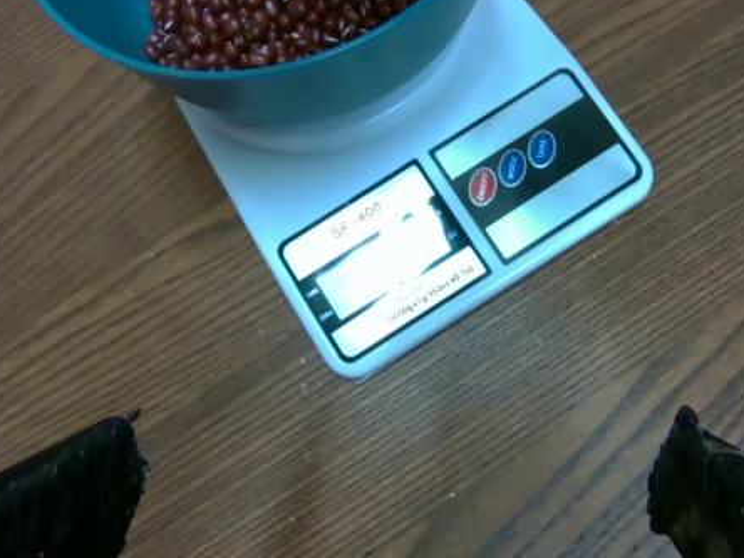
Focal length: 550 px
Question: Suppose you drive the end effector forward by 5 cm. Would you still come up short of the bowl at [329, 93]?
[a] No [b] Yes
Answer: [b]

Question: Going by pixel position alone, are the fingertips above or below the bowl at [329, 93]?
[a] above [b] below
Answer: [b]

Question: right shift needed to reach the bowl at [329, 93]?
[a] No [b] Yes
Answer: [a]

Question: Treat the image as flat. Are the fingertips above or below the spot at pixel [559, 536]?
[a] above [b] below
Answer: [a]

